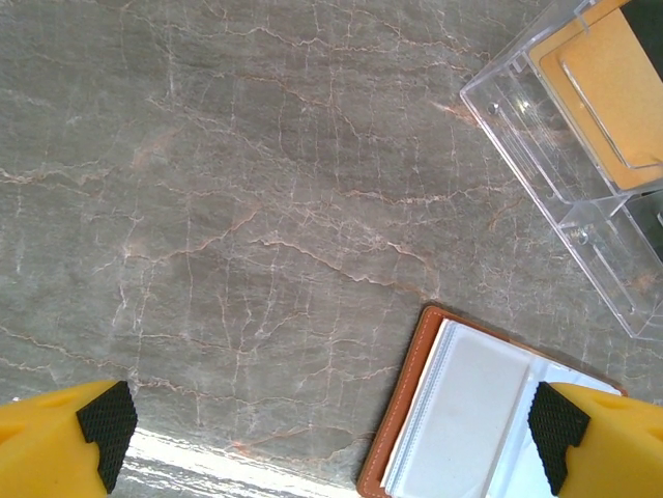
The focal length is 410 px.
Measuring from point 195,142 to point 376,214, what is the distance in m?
0.094

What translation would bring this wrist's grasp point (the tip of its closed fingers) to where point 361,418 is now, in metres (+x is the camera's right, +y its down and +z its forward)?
(0.017, 0.053, 0.117)

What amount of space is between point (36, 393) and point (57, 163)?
96 millimetres

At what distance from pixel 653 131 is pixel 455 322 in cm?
13.1

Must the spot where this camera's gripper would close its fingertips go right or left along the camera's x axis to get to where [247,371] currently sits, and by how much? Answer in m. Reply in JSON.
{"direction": "left", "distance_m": 0.039}

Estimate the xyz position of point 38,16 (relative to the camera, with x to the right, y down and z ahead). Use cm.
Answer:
(-11.7, -9.5, 16.4)

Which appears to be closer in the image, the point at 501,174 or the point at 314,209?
the point at 314,209

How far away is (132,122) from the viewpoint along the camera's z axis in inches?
6.90

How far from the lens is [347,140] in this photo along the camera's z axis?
20.3 cm

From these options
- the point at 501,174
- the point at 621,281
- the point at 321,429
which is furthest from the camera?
the point at 621,281

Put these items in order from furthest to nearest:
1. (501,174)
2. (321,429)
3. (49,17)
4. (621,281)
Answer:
(621,281)
(501,174)
(321,429)
(49,17)

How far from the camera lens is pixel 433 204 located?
21.8 centimetres

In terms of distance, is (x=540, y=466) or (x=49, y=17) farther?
(x=540, y=466)

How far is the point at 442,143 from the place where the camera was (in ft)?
0.718

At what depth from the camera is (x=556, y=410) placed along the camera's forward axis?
0.084m

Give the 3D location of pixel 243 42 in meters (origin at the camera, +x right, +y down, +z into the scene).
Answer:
(-0.038, -0.096, 0.187)

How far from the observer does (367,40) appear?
205mm

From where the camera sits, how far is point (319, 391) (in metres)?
0.204

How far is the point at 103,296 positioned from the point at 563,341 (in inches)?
10.01

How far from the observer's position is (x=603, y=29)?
176 millimetres

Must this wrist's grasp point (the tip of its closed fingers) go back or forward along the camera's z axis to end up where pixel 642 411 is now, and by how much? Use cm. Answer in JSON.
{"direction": "back", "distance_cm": 2.0}

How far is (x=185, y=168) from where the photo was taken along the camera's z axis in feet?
0.598

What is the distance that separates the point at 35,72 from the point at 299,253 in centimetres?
13.3

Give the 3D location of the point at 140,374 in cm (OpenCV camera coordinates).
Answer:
(-8.3, 5.5, 18.0)

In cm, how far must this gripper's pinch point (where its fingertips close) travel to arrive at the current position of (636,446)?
5.6

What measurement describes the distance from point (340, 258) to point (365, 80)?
0.091 metres

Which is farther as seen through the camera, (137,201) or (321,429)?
(321,429)
